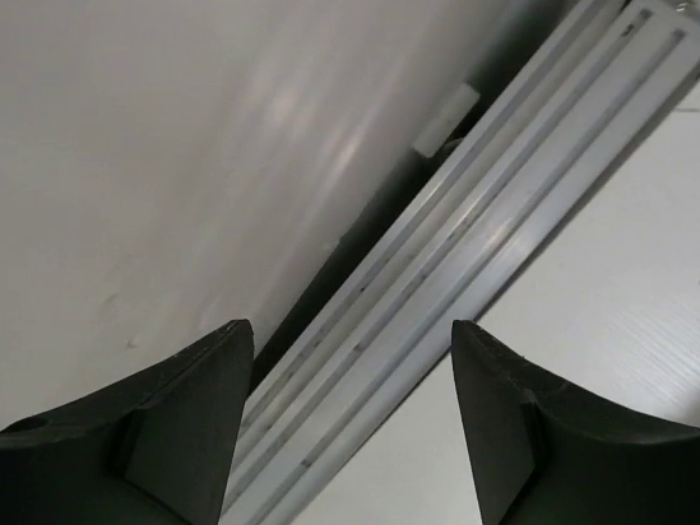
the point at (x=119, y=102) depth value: 16.7 centimetres
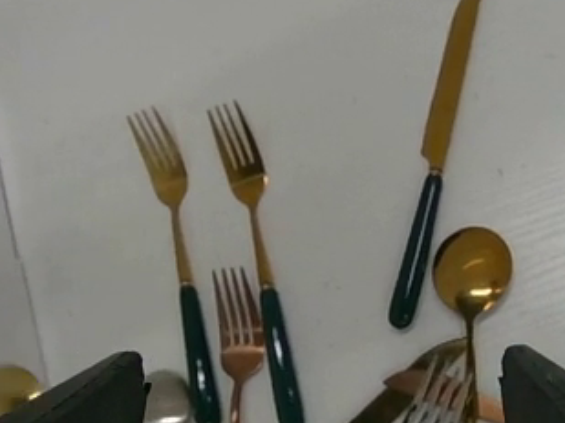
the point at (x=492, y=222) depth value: 36.3 centimetres
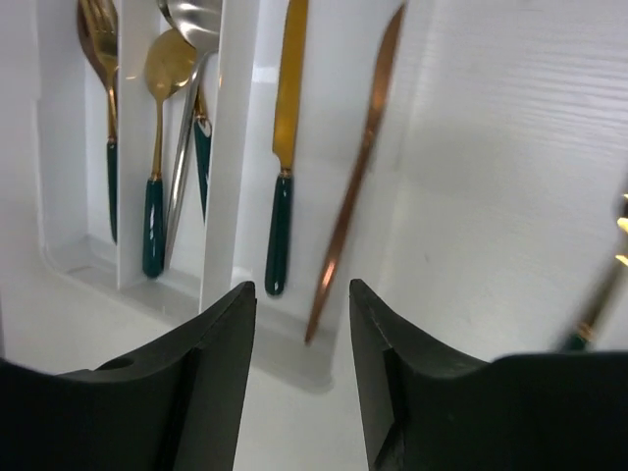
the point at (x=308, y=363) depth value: 24.7 centimetres
